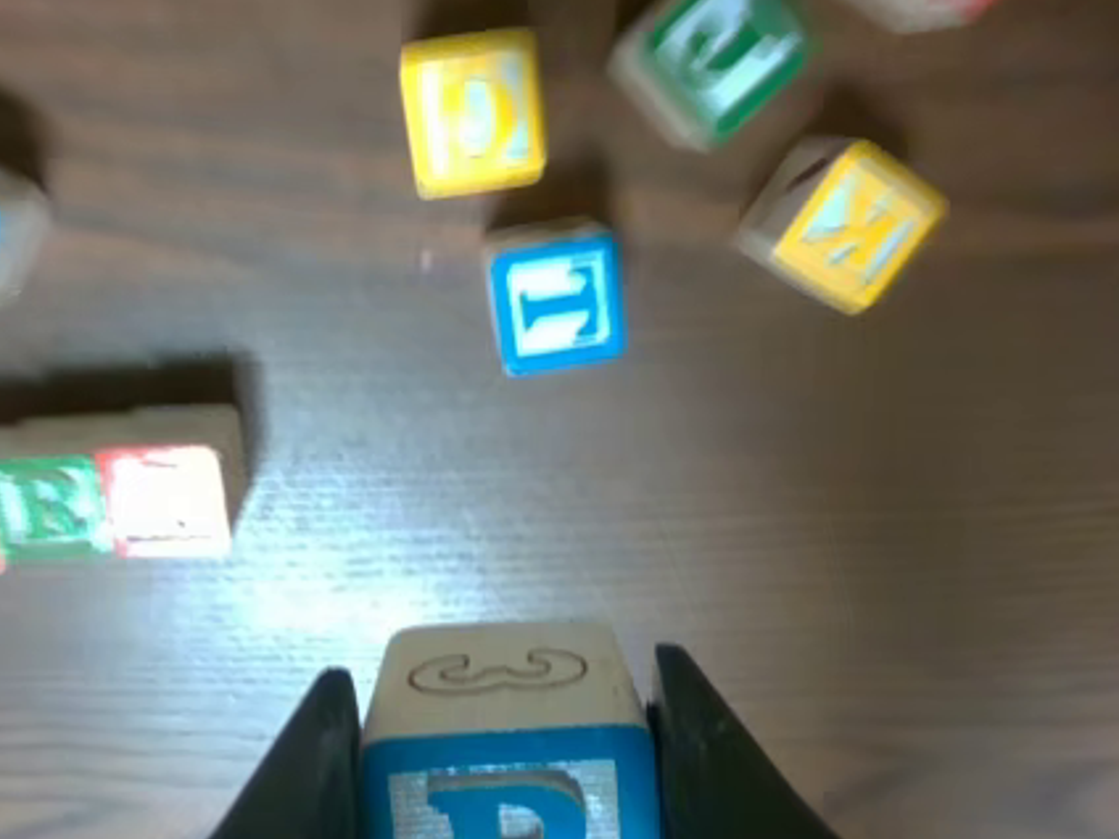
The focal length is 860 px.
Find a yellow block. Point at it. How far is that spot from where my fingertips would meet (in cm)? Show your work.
Where the fingertips would meet: pixel (475, 732), depth: about 9.5 cm
Yellow block: pixel (471, 75), depth: about 19.0 cm
Forward = object depth - fingertip depth = 19.0 - 9.5 = 9.5 cm
Right of the fingertips: about -0.1 cm
Down from the fingertips: about -11.1 cm
Distance = sqrt(forward^2 + right^2 + down^2) = sqrt(9.5^2 + (-0.1)^2 + (-11.1)^2) = 14.6 cm
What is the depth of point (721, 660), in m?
0.28
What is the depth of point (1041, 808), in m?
0.32
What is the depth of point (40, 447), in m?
0.22
